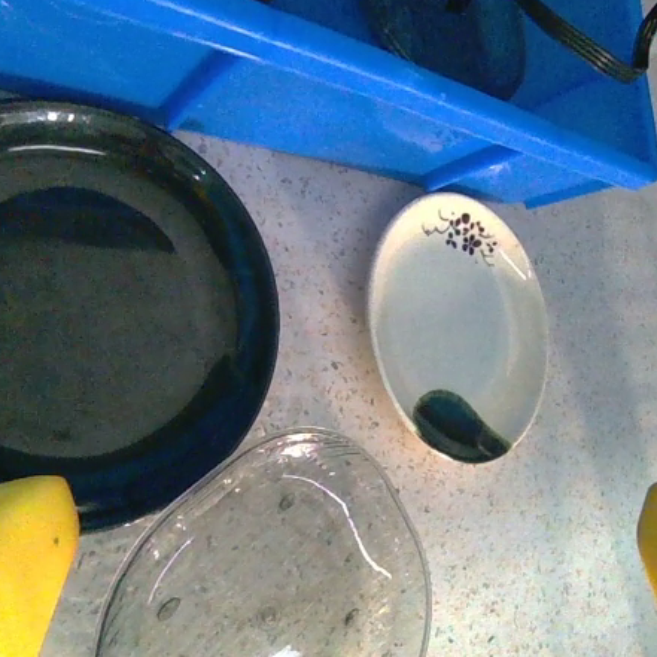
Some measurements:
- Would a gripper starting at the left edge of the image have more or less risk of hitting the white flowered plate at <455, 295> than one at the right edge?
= less
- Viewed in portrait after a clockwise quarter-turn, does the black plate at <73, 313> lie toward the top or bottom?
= top
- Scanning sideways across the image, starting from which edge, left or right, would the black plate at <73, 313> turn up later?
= right
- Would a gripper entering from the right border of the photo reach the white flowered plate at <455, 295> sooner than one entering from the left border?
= yes
